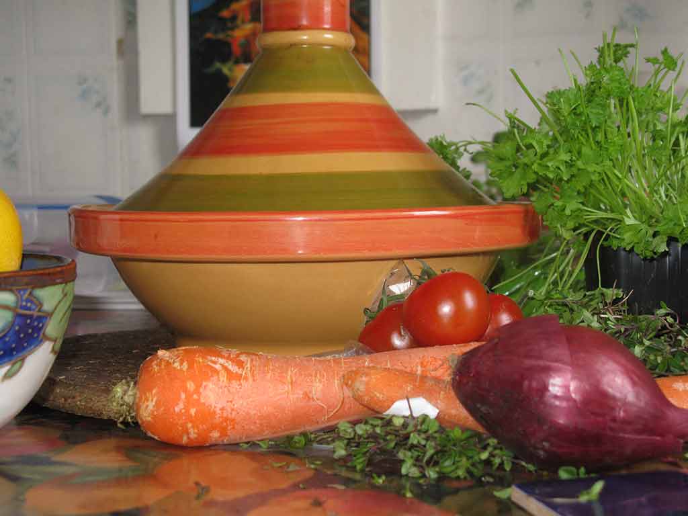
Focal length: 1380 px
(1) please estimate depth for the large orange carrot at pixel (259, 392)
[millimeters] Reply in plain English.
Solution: I'd estimate 708 millimetres.
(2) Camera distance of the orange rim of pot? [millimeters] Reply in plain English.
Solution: About 727 millimetres from the camera.
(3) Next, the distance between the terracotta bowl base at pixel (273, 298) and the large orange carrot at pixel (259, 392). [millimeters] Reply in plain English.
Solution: About 68 millimetres apart.
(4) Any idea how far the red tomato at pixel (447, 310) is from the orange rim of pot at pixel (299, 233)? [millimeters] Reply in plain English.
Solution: Somewhere around 89 millimetres.
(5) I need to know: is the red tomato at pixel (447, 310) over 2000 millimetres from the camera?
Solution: nope
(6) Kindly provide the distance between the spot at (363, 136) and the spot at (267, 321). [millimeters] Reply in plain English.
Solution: roughly 121 millimetres
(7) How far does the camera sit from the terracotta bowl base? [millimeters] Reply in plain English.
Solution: It's 757 millimetres away.
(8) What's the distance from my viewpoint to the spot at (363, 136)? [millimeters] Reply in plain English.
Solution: Looks like 794 millimetres.
